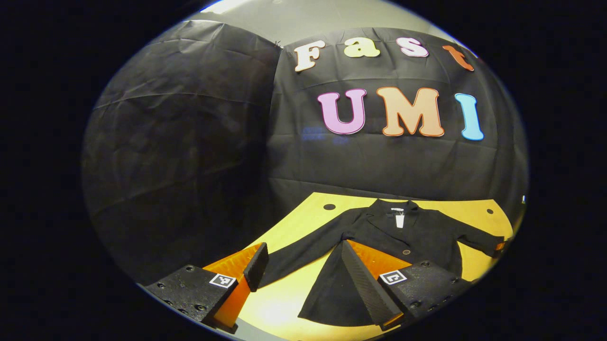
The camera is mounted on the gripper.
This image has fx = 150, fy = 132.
is the spot at (211, 114) further away than 90 cm from cam
no
The spot at (347, 135) is how far from the camera, in centimeters?
around 77.0 cm
Can you tell how far the spot at (363, 240) is from the camera, in centimeters?
around 35.8 cm
Is the spot at (192, 160) nearer the camera than the spot at (347, 98), or is it the reverse?
the spot at (192, 160)
For the log: distance between the spot at (219, 217) and the spot at (347, 135), in centimeters?
around 82.7 cm
Estimate the camera's range to the spot at (219, 217). Use centimeters.
around 63.1 cm
